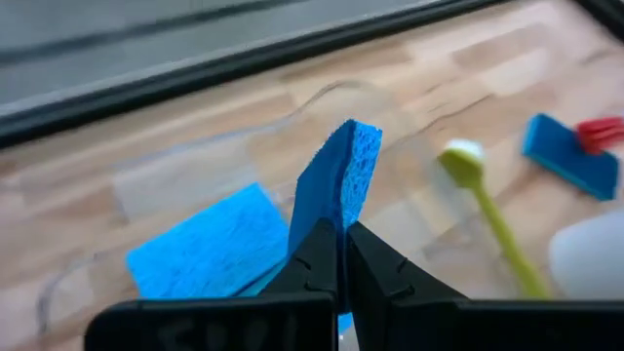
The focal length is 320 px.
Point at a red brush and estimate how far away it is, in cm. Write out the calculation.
Location: (599, 132)
Endpoints: (598, 119), (604, 150)
Apparent size = sqrt((604 - 598)^2 + (150 - 119)^2) = 32 px
Physical size ≈ 3.3 cm
Depth = focal length * physical size / apparent size = 320 * 3.3 / 32 = 33.0 cm
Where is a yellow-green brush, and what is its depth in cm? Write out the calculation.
Location: (460, 159)
Endpoints: (451, 140), (549, 295)
Apparent size = sqrt((549 - 451)^2 + (295 - 140)^2) = 183 px
Physical size ≈ 15.6 cm
Depth = focal length * physical size / apparent size = 320 * 15.6 / 183 = 27.3 cm
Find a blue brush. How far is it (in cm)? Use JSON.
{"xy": [553, 149], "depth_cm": 33.9}
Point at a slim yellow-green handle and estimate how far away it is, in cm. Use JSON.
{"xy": [533, 288], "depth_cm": 26.2}
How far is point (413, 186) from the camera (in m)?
0.290
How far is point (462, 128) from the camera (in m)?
0.335
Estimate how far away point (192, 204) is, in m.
0.241
